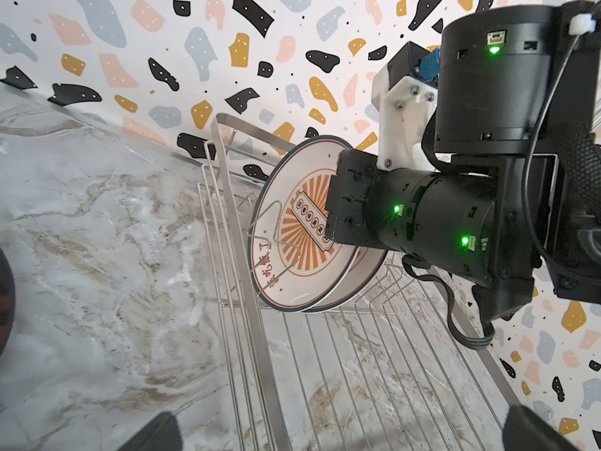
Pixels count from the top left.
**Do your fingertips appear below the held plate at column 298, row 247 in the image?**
Yes

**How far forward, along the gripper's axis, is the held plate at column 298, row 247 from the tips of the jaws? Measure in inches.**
9.6 inches

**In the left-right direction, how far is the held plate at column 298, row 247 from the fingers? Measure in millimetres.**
Left by 45 millimetres

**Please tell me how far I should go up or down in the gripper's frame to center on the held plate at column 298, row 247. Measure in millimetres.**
Down by 77 millimetres

